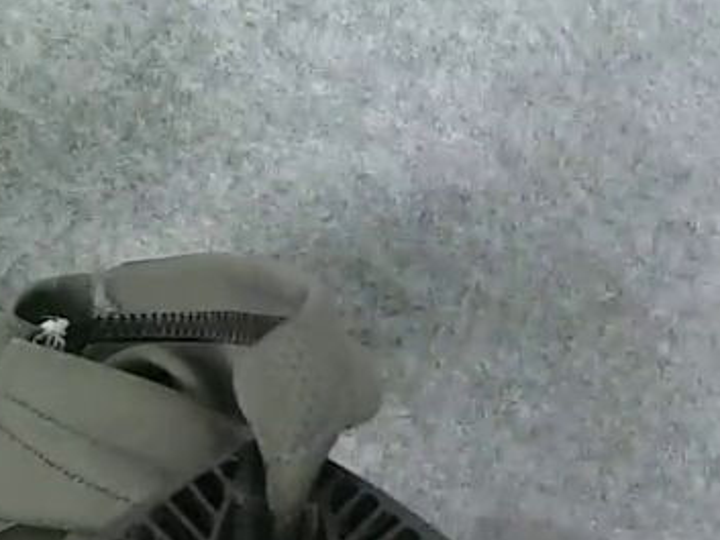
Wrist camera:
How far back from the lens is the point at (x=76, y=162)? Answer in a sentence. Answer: It's 0.306 m away.
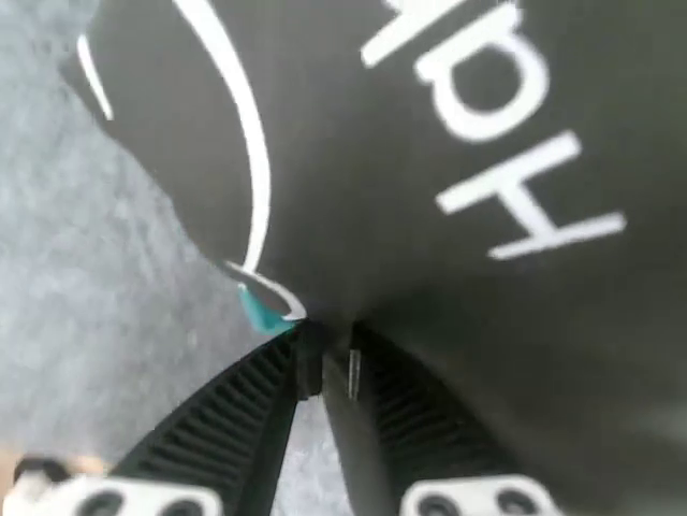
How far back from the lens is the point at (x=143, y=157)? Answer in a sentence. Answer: It's 0.148 m away.
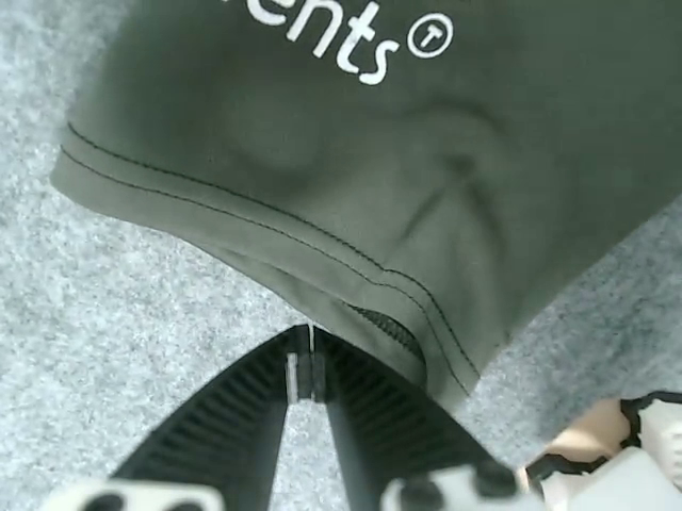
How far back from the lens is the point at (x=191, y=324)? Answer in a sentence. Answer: It's 0.174 m away.
